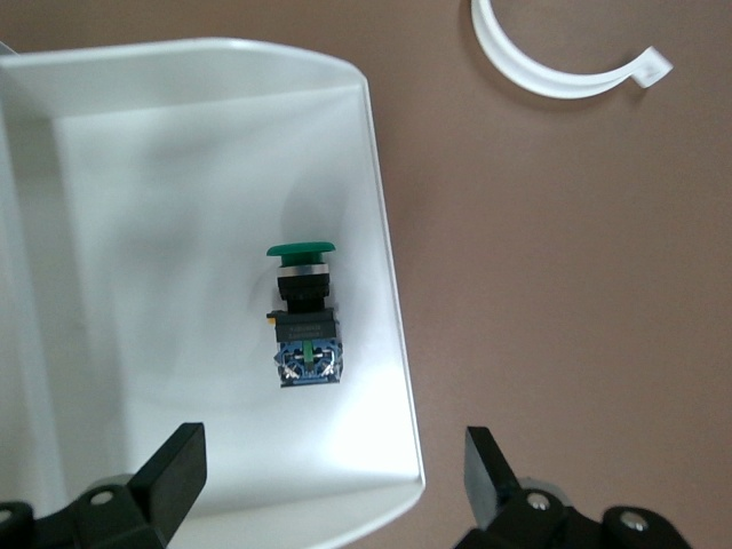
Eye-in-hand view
**Question:** Operator question: is the drawer at (114, 170) on the right of the gripper?
**Answer:** no

**Question:** Operator question: is the button at (303, 315) on the right of the gripper?
**Answer:** no

**Question:** Tool tip moves 26 cm along its heading. Still short of the drawer at (114, 170) afterwards?
**Answer:** no

**Question:** how far do the fingers have to go forward to get to the button at (303, 315)
I need it in centimeters. No need to be exact.
**Answer:** 9

